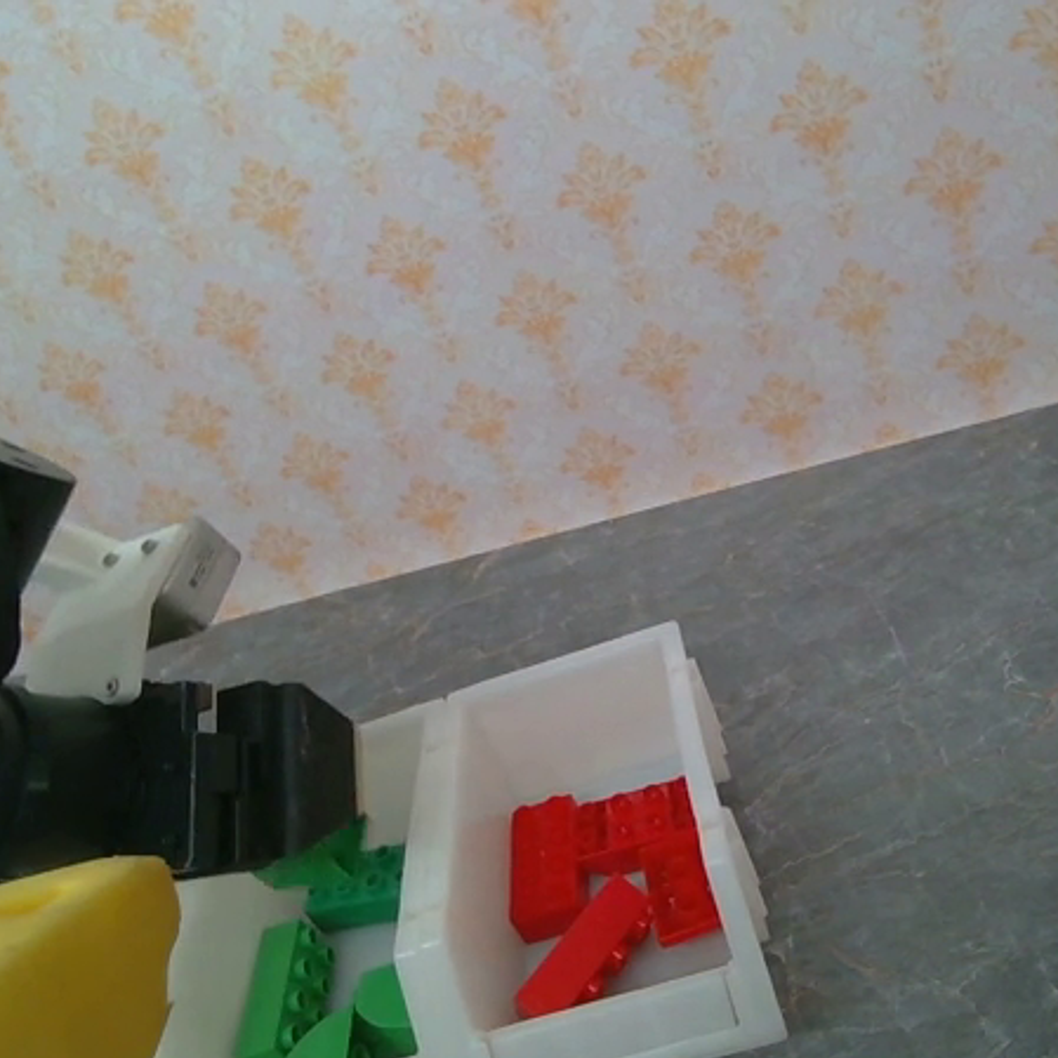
Q1. If the green brick at (293,964) stays put and the red rectangular plastic brick at (576,971) is nudged sideways toward it, is the red rectangular plastic brick at (576,971) nudged right or left?
A1. left

Q2. Tap the green brick at (293,964) on its right side, camera view. Does the green brick at (293,964) end up farther or closer, relative to the red rectangular plastic brick at (576,971)?
A2. farther

